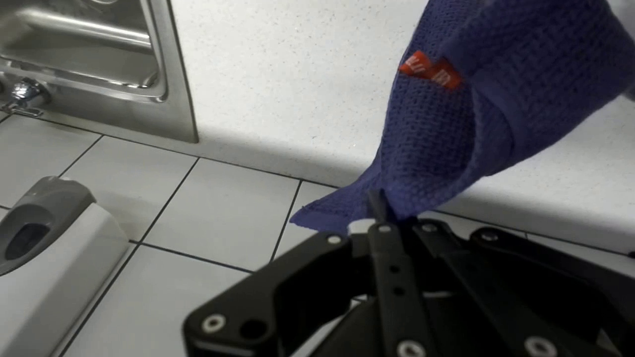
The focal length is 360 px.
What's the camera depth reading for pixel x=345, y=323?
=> About 3.5 in
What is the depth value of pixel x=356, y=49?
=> About 18.8 in
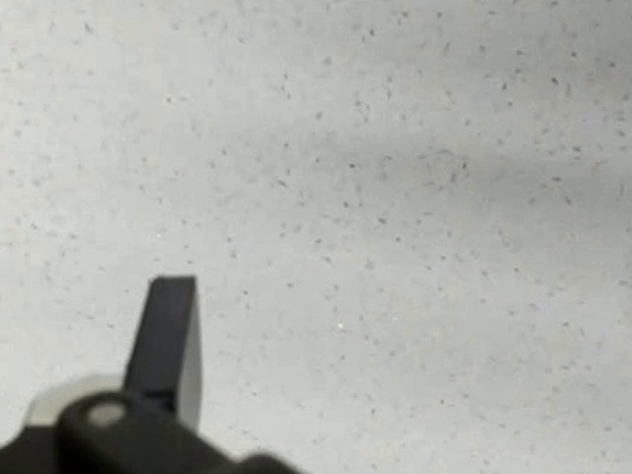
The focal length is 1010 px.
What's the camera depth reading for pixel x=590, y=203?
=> About 16.8 in
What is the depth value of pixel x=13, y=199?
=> About 18.1 in
